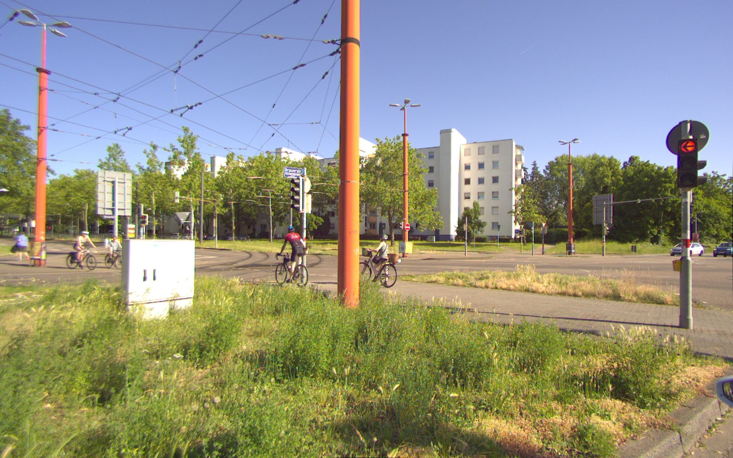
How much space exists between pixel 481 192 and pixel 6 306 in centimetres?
7127

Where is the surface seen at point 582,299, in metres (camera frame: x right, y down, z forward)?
(5.23, 1.58, 9.22)

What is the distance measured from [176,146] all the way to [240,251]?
19416 mm

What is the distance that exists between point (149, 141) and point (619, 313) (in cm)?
5678

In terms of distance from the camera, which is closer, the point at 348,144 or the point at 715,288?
the point at 348,144

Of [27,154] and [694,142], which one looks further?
[27,154]

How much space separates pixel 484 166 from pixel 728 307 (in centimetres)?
6617

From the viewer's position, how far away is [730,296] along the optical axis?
32.1 feet

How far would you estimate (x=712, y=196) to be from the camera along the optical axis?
2777 inches

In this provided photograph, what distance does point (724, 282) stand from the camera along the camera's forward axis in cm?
1243

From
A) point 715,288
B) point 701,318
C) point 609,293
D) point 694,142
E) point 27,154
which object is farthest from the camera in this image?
point 27,154

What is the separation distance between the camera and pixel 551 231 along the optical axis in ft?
209

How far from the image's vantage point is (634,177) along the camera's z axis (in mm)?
58543

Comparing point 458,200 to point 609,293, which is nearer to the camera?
point 609,293

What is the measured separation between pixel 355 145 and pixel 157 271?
4390mm

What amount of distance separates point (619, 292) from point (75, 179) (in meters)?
74.6

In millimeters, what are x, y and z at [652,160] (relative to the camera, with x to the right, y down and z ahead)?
(45711, -11104, 60634)

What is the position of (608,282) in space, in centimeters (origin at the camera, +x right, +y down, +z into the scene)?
(672, 137, 1055)

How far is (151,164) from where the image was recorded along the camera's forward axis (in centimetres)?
4956

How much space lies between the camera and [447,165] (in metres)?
70.6

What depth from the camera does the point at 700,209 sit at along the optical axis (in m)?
60.5

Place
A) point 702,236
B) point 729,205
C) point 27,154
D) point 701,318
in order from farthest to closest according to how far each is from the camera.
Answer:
1. point 702,236
2. point 729,205
3. point 27,154
4. point 701,318

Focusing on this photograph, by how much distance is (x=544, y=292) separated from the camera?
34.1ft
